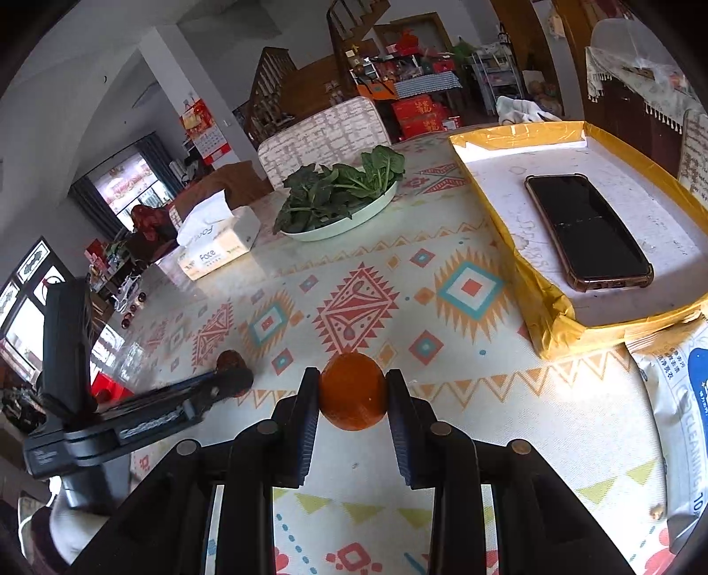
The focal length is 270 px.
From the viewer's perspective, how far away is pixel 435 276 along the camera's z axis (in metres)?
0.203

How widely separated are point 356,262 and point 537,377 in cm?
18.8

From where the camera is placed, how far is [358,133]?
0.701m

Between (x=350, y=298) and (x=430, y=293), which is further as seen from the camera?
(x=350, y=298)

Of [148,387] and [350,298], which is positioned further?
[148,387]

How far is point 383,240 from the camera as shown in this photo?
0.266 metres

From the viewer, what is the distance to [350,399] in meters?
0.103

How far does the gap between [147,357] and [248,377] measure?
0.964 feet

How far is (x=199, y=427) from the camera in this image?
19.9cm

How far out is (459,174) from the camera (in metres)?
0.300

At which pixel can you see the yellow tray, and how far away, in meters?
(535, 305), 0.115 meters

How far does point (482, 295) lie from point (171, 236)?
412.4 centimetres

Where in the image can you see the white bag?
(681, 398)

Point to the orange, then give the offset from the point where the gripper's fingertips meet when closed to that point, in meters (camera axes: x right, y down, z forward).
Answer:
(352,391), offset (0.000, -0.002, -0.025)

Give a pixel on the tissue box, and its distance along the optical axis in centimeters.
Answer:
[219, 252], 39.2 centimeters

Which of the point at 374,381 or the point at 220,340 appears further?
the point at 220,340

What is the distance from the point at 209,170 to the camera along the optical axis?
2.359m

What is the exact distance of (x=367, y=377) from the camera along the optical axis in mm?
107

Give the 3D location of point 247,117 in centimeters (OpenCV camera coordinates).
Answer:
(-123.3, -225.4, 252.2)

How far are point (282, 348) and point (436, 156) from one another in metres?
0.364

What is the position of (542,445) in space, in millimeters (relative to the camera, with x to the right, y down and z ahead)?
(95, 69, 96)
